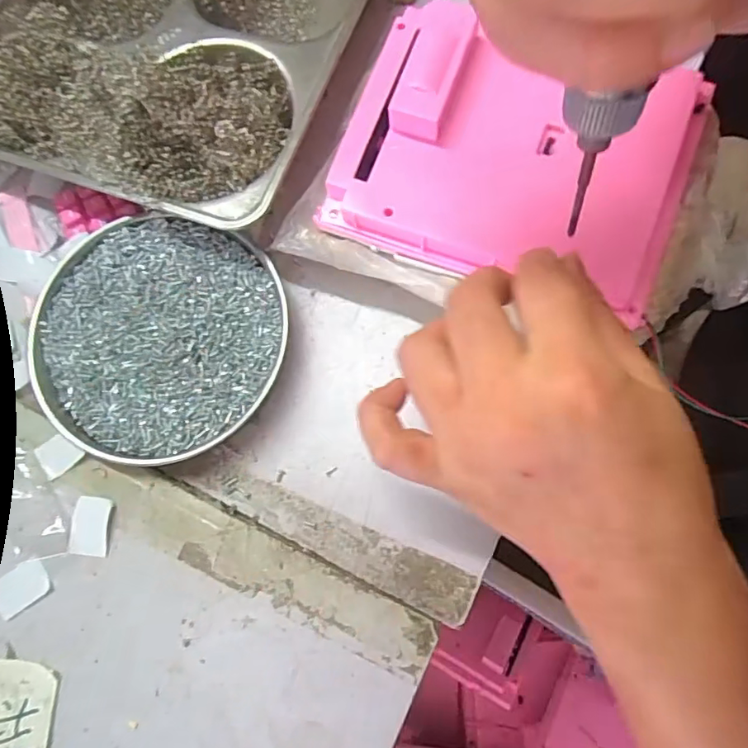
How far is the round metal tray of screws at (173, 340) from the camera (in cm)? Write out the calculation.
Edge pixels: (27, 340), (288, 340)
Physical size: about 14.0 cm
Size in the image = 288 - 27 = 261 px
Focal length: about 540 px
Depth = focal length * physical size / size in the image = 540 * 14.0 / 261 = 29.0 cm
